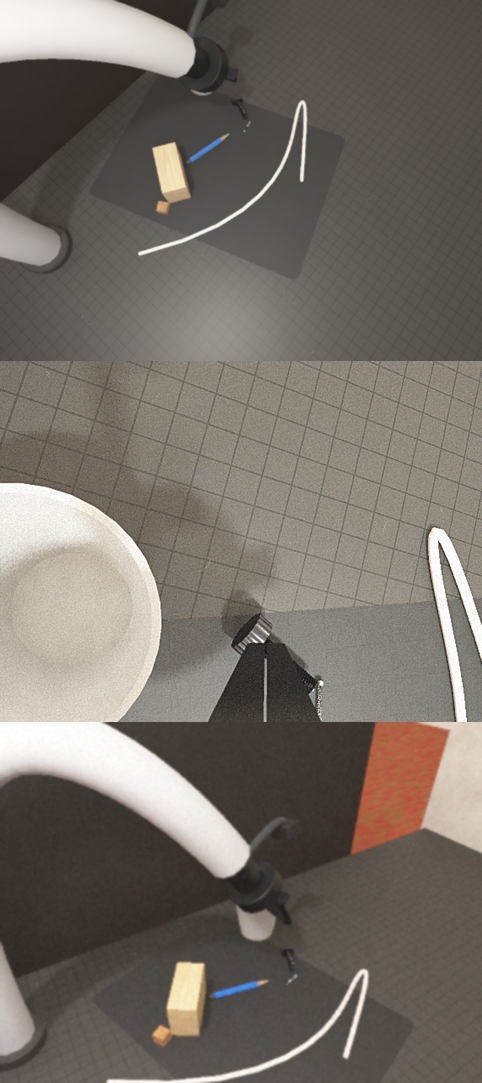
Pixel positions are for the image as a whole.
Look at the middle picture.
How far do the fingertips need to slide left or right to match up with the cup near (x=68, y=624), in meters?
0.101 m to the left
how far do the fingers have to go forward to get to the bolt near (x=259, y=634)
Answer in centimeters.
4.3 cm
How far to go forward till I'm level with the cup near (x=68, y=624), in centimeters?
4.2 cm
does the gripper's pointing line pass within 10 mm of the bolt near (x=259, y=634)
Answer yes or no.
no
